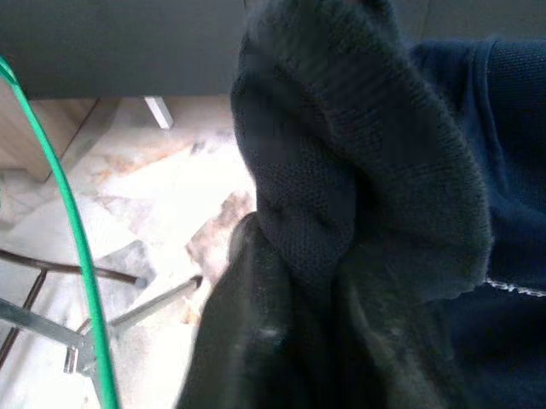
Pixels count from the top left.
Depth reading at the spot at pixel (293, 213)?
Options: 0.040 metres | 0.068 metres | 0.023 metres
0.068 metres

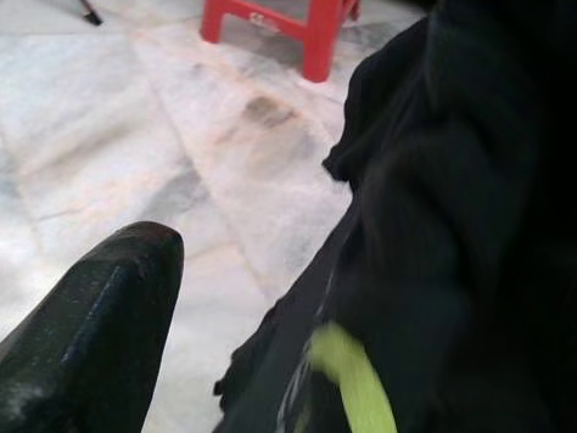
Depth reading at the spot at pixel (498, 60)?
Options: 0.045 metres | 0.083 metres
0.083 metres

